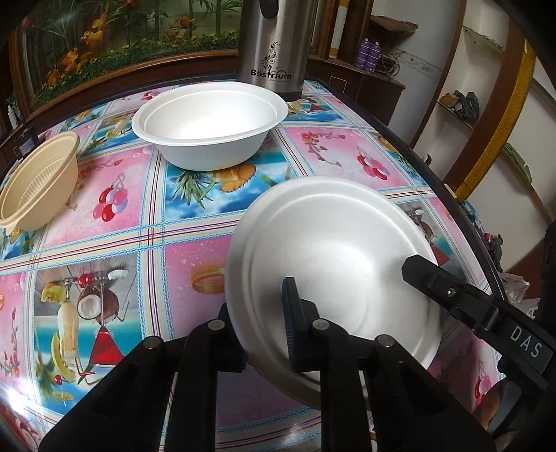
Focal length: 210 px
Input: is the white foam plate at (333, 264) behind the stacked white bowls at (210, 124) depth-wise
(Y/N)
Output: N
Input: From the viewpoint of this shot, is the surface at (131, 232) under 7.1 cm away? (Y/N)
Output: N
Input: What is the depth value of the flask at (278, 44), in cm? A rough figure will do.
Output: About 24 cm.
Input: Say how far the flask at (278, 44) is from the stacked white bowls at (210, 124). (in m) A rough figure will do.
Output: Looks like 0.18 m.
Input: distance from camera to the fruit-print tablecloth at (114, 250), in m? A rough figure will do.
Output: About 0.13 m.
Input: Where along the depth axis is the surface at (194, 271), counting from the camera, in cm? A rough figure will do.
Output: It's about 13 cm away.
